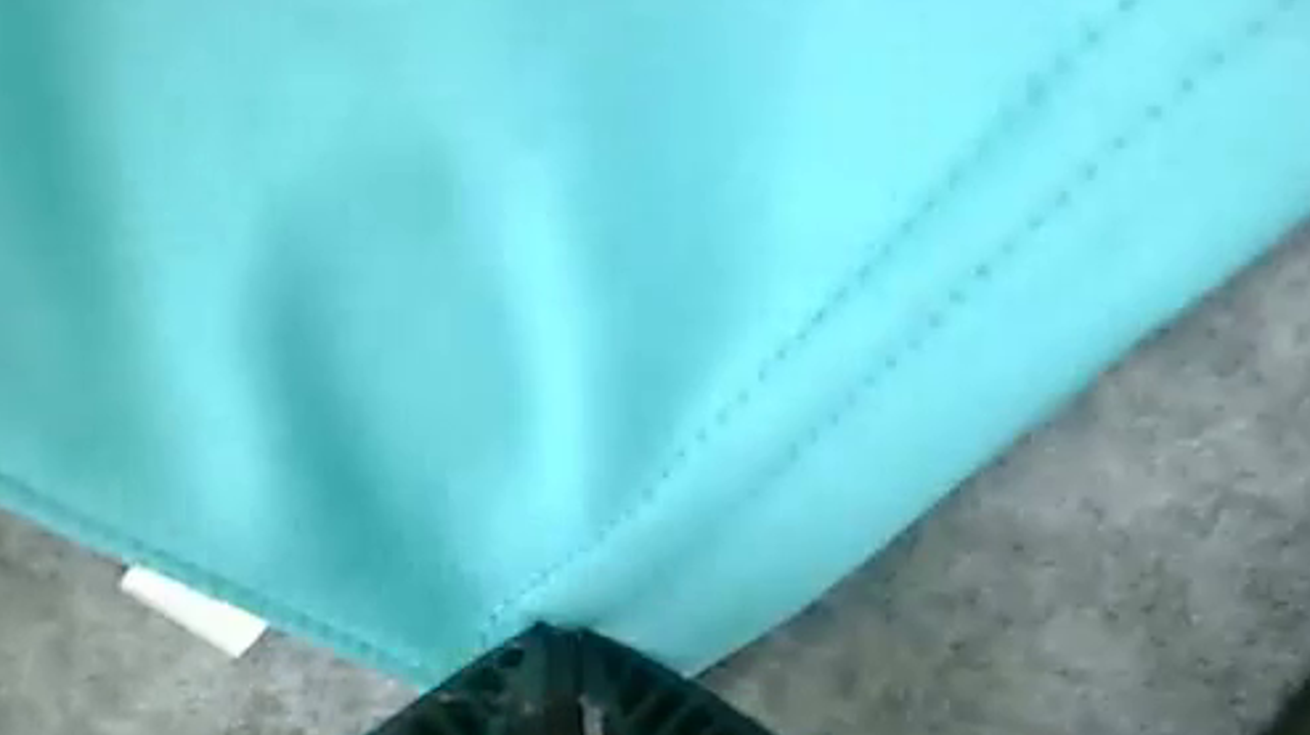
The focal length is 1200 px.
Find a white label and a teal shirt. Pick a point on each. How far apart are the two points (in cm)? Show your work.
White label: pixel (192, 608), depth ≈ 12.9 cm
Teal shirt: pixel (436, 205), depth ≈ 11.3 cm
Difference across the image ≈ 4.9 cm
Depth difference = 12.9 - 11.3 = 1.6 cm
Distance = √(difference across the image² + depth difference²) = √(4.9² + 1.6²) = 5.2 cm
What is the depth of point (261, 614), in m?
0.127
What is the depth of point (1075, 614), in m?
0.128
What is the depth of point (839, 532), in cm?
12.1
